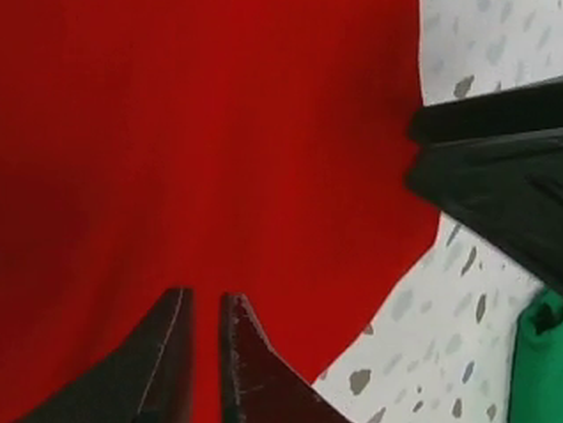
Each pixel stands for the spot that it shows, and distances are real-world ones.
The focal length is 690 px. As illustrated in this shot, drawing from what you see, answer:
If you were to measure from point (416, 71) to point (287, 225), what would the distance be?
0.094 m

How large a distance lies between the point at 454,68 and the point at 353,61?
10.0cm

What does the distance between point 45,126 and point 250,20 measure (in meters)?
0.082

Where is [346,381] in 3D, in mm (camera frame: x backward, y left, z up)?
(-353, -32, -85)

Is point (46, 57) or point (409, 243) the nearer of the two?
point (46, 57)

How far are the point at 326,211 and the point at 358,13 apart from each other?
7.8cm

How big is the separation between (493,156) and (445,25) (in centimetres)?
15.3

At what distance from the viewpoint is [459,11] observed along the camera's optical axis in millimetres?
339

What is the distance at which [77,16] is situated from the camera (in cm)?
17.7

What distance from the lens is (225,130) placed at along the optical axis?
0.229 metres

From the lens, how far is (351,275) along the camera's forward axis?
29.7 centimetres

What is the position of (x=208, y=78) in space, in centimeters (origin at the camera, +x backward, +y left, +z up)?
(-21.8, 2.4, 4.2)

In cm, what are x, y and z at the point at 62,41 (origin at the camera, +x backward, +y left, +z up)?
(-17.6, 5.7, 4.4)

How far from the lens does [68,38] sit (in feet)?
0.580

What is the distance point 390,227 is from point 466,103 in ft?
0.256

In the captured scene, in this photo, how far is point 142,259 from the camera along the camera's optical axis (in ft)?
0.698

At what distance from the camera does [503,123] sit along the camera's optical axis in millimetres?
247

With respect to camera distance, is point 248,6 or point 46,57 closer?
point 46,57

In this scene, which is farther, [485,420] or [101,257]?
[485,420]

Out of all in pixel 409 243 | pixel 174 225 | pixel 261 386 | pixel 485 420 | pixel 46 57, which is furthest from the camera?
pixel 485 420

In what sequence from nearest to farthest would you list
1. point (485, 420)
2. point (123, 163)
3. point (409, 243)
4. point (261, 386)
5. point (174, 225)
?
point (261, 386) → point (123, 163) → point (174, 225) → point (409, 243) → point (485, 420)

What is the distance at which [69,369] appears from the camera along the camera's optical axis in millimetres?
200

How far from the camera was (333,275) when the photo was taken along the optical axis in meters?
0.289
